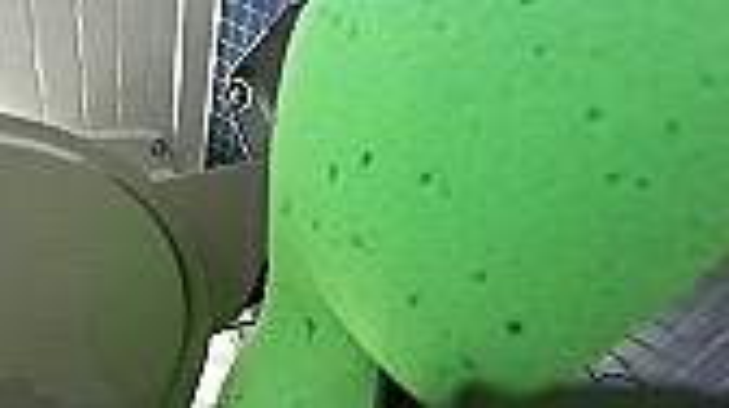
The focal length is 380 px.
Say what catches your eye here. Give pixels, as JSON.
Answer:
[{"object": "bright green sponge", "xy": [488, 184]}]

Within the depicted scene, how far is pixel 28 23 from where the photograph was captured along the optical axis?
769 millimetres

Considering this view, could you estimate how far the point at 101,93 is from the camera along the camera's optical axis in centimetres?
90.7

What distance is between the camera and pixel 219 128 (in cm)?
112.3

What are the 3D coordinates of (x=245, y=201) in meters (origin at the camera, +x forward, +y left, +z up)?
(0.203, 0.058, 0.003)

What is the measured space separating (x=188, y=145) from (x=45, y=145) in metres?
1.078

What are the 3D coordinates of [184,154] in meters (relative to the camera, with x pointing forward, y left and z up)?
(1.118, 0.502, 0.158)

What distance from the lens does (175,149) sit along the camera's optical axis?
3.580ft

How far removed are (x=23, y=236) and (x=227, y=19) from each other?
1055 mm

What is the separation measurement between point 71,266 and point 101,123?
0.983m

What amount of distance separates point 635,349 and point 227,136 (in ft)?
3.579

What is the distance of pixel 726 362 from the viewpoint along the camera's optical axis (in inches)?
24.65

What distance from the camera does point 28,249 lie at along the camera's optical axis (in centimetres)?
11.6

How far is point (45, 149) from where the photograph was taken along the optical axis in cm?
12.3

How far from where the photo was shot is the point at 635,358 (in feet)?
2.279

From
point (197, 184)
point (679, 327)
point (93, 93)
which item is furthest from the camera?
point (93, 93)

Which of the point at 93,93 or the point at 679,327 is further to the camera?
the point at 93,93
